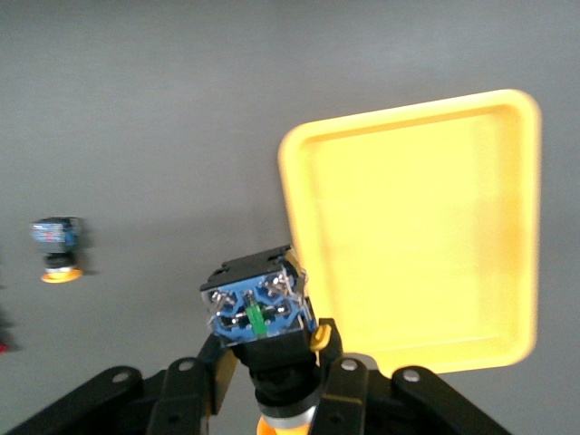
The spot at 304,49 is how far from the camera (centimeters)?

It's about 37 cm away.

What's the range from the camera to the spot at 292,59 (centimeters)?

Its depth is about 38 cm.

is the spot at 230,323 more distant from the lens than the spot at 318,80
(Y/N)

N

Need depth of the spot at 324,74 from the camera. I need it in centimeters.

38 cm or so.

